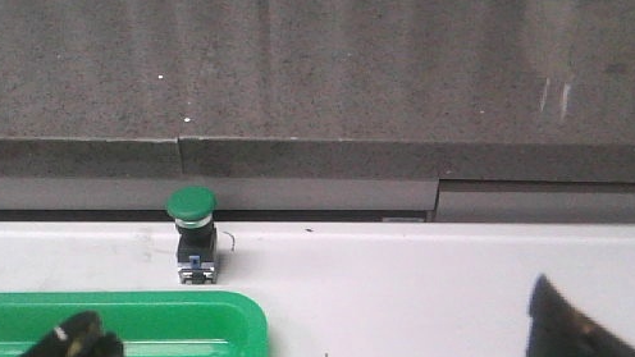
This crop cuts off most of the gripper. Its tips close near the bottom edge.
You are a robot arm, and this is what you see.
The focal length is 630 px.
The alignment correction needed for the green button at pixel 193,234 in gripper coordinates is 95mm left and 143mm down.
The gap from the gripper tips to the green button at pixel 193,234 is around 390mm.
